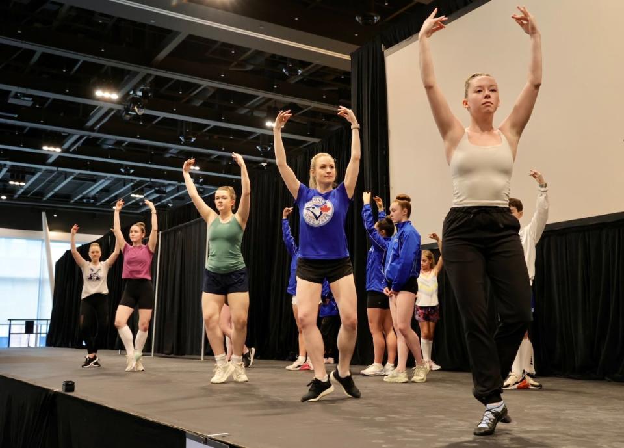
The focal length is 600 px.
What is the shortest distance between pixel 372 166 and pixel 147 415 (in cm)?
481

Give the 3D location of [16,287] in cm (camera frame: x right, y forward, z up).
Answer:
(-1020, 2062, -220)

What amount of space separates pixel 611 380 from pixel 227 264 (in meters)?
3.32

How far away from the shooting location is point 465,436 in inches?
88.7

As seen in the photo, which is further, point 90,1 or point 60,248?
point 60,248

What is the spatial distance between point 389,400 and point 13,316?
20.1 m

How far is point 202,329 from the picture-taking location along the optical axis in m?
9.31

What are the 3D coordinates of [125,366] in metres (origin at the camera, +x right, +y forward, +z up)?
(-2.23, 7.12, -1.70)

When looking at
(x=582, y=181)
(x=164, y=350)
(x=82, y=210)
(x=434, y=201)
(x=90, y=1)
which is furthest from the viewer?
(x=82, y=210)

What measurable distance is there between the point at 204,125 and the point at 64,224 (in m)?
10.3

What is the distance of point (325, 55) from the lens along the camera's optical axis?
29.8ft

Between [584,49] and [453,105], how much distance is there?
132cm

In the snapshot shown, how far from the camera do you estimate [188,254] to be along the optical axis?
10938 mm

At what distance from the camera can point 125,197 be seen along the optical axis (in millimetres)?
19438

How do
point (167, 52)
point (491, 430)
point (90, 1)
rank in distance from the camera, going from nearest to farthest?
point (491, 430), point (90, 1), point (167, 52)

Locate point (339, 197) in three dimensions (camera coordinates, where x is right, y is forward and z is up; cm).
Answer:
(17, 367, 16)

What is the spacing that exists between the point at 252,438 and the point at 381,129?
17.4ft

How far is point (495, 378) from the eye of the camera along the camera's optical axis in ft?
7.64

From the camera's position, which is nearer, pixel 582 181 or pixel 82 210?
pixel 582 181

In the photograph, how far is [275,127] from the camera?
12.2ft

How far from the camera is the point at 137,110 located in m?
10.1

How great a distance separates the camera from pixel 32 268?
20906 mm

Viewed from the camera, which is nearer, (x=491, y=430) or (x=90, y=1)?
(x=491, y=430)
